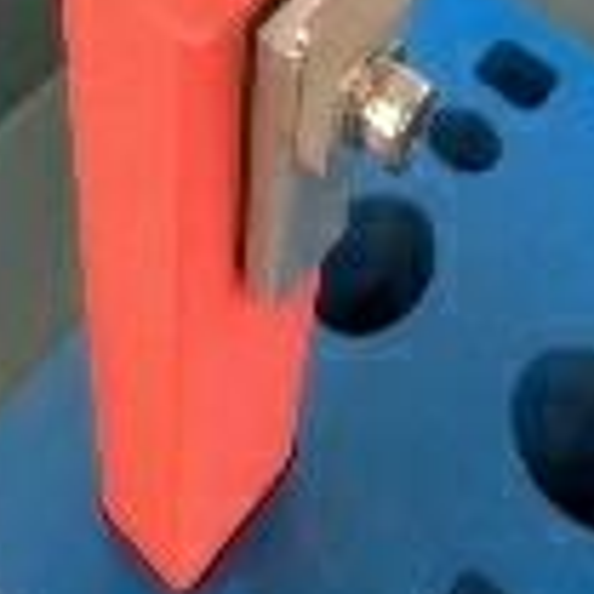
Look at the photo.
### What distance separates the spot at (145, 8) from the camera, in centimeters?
11.0

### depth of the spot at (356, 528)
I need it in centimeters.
20.7

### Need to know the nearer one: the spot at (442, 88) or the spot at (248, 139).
spot at (248, 139)

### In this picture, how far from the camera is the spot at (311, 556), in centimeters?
20.1

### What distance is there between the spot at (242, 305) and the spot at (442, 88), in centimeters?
15.7

